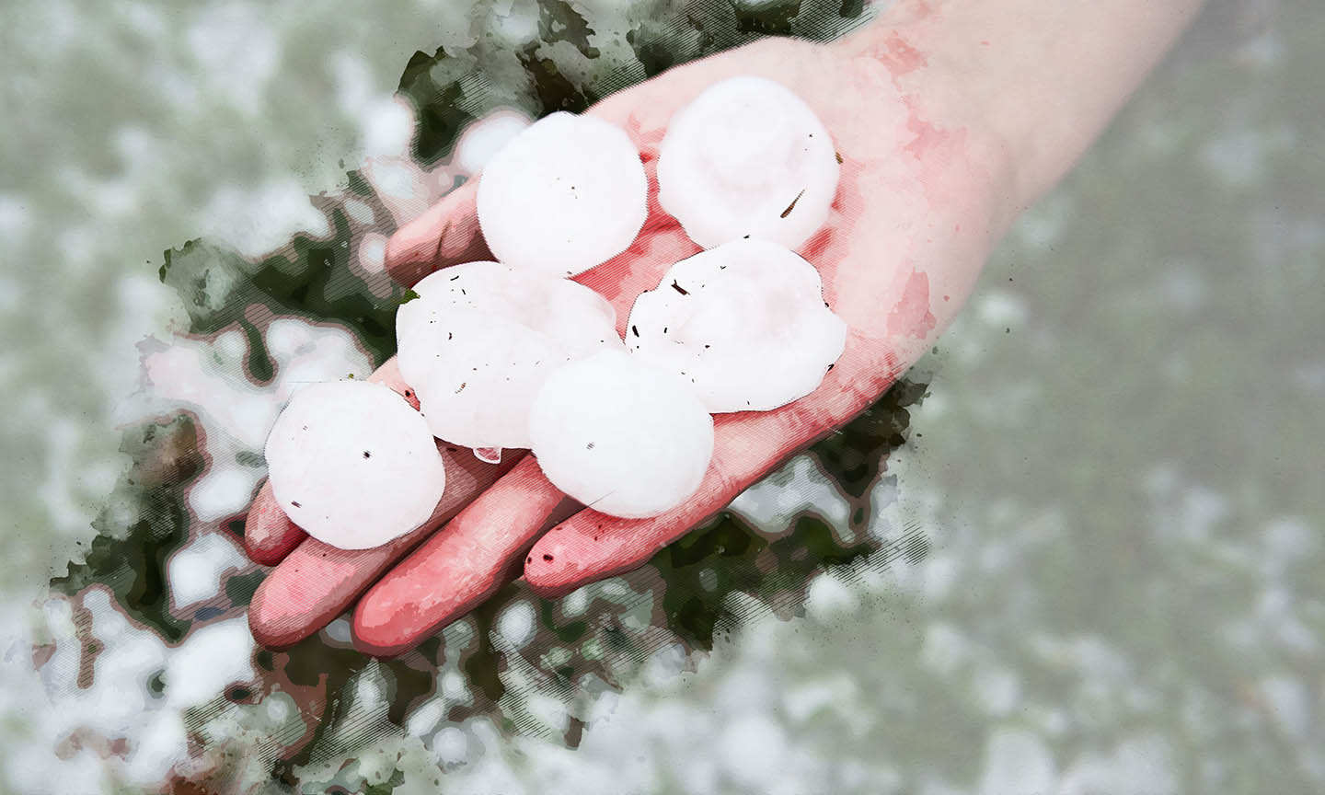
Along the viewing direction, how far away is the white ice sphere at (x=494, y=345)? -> Approximately 27.2 centimetres
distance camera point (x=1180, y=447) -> Approximately 33.8 centimetres
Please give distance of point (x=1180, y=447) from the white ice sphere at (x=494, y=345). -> Approximately 19.0 centimetres
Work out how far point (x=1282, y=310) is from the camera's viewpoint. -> Approximately 34.2 centimetres
